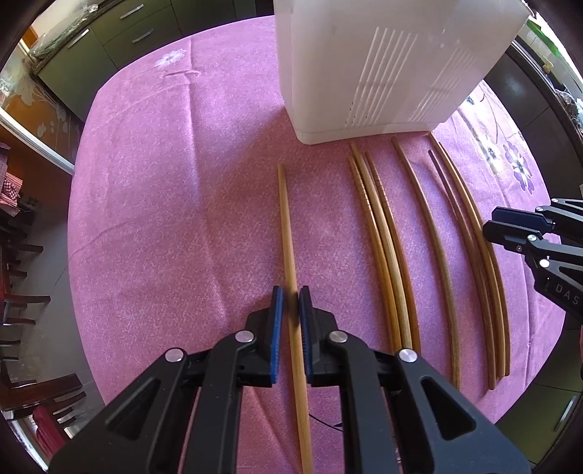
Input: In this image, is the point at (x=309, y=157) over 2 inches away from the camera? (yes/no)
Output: yes
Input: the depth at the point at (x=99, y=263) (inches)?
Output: 5.2
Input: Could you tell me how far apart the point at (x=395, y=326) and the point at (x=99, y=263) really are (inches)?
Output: 8.9
